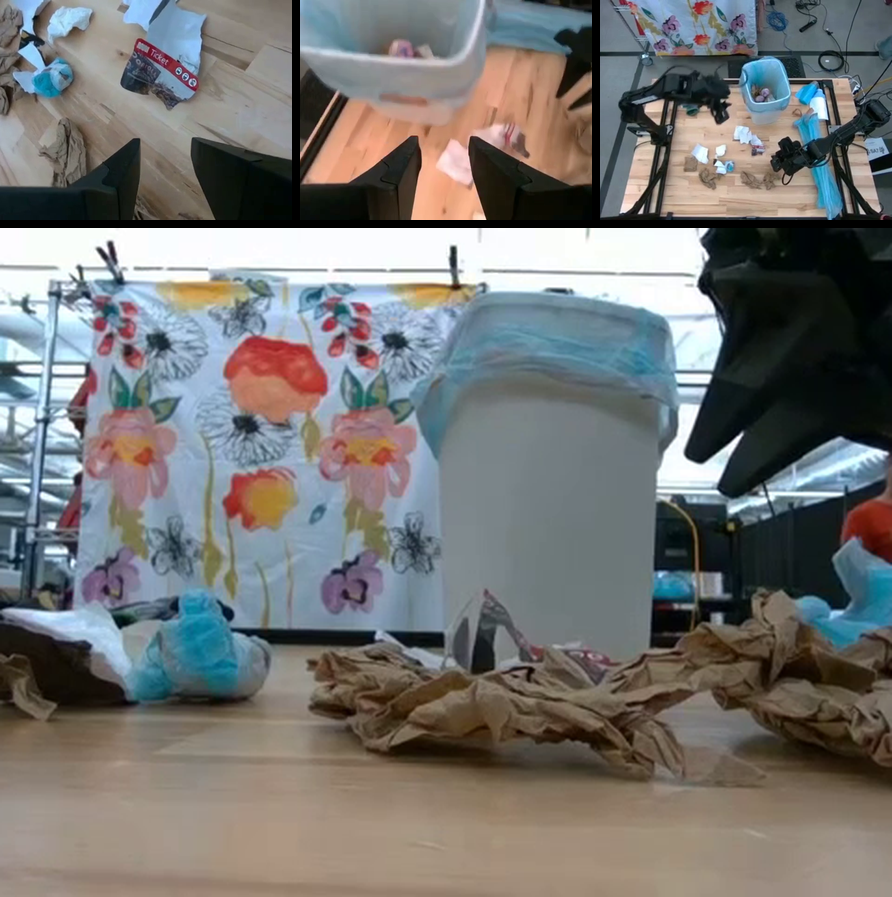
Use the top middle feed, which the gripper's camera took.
Move the end effector until it points at the white tissue @ (454, 162) — how far in each direction, sideways and vertical?
A. right by 5cm, then down by 19cm B. left by 5cm, then up by 19cm C. right by 5cm, then up by 19cm D. left by 5cm, then down by 19cm
Answer: A
Ignoring left-right and up-down, how far ahead of the fingers along the approach axis is the white tissue @ (454, 162)?
A. 18cm B. 61cm C. 41cm D. 27cm
Answer: D
